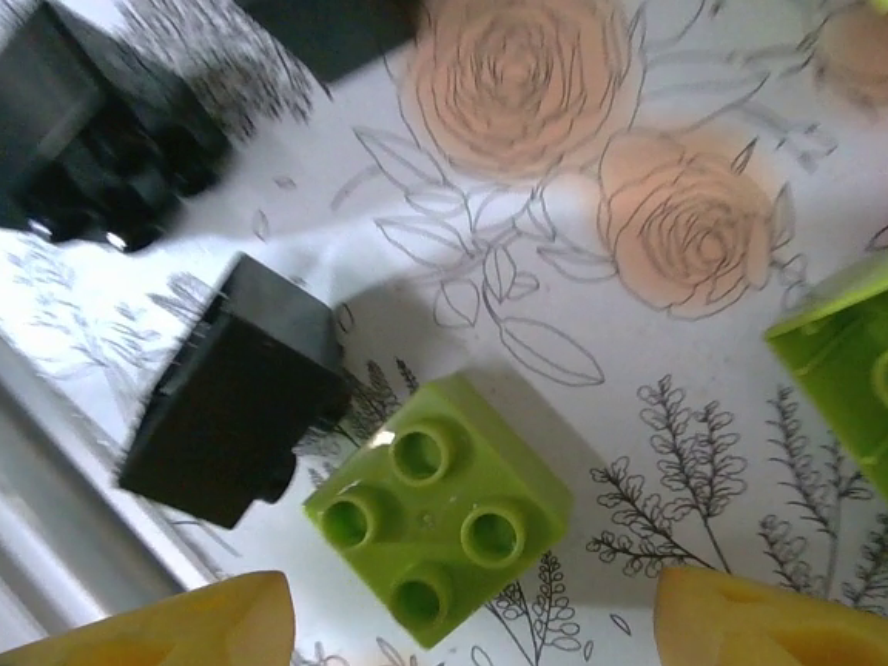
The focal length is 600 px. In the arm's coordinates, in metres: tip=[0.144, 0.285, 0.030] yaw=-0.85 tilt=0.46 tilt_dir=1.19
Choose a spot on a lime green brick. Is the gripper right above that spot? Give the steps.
Lime green brick: pixel (443, 507)
Going straight down, the gripper lands at: (474, 598)
Offset right in the picture ≈ -0.003 m
Offset up in the picture ≈ 0.015 m
Picture right, in the arm's axes = (cos(yaw), sin(yaw)) = (cos(-0.85), sin(-0.85)) = (0.660, -0.751)
Picture up, in the arm's axes = (-sin(yaw), cos(yaw)) = (0.751, 0.660)
Move = offset right * picture right + offset up * picture up = -0.003 * (0.660, -0.751) + 0.015 * (0.751, 0.660) = (0.009, 0.012) m
New position = tip + move = (0.144, 0.285) + (0.009, 0.012) = (0.153, 0.297) m
Length of the move = sqrt(0.009^2 + 0.012^2) = 0.015 m
Lined up (within 0.02 m)? 0.015 < 0.02, so yes
